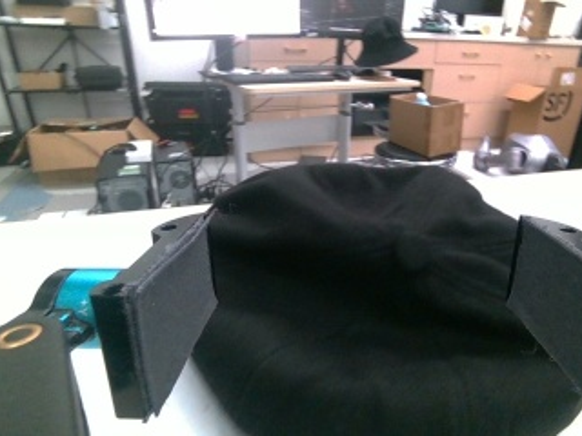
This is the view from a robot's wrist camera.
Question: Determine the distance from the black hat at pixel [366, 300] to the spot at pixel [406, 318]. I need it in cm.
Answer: 2

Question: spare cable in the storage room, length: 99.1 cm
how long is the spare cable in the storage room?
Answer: The spare cable is 99.1 cm long.

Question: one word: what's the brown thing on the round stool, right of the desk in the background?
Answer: Box

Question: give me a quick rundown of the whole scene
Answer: A gripper with dark jaws is open around a piece of black fabric on a white surface. Behind it is a cluttered room with a desk, monitors, cardboard boxes and light wood cabinets. There's also shelving on the left and some dark equipment on the floor.

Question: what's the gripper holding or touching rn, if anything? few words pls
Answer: Nothing clearly gripped; black fabric between the jaws

